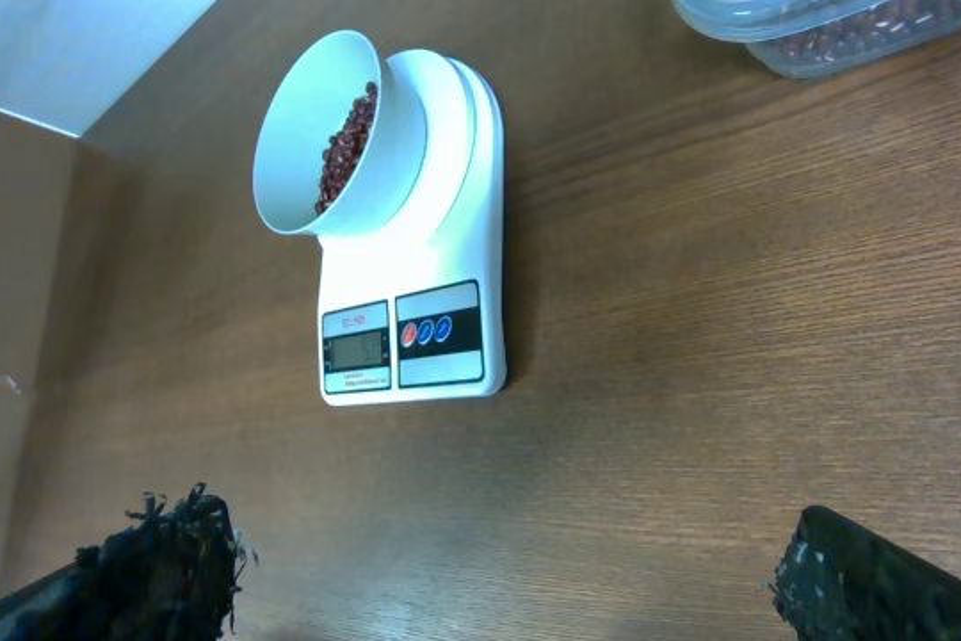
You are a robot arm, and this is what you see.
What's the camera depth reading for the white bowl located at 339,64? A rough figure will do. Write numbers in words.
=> Three hundred fifty-one millimetres.
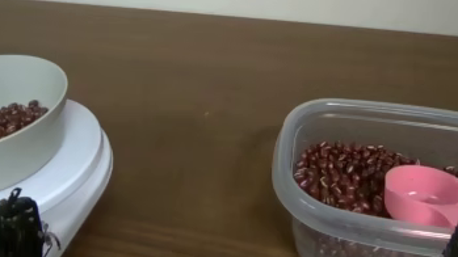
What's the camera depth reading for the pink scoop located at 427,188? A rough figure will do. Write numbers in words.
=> Two hundred sixty-two millimetres.
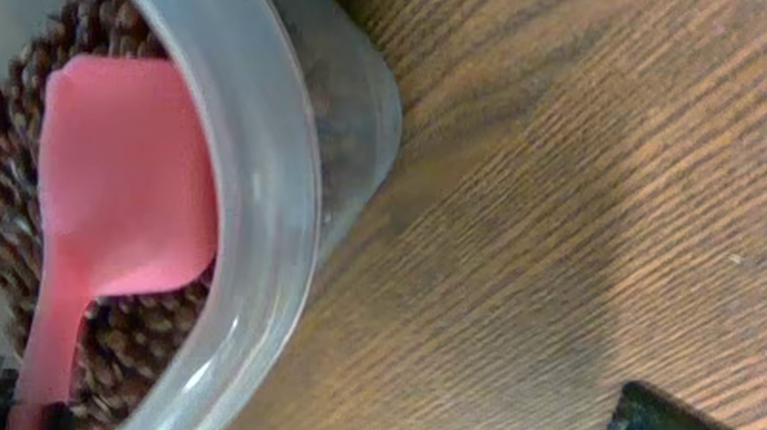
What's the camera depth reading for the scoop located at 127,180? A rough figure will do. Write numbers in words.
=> One hundred sixteen millimetres.
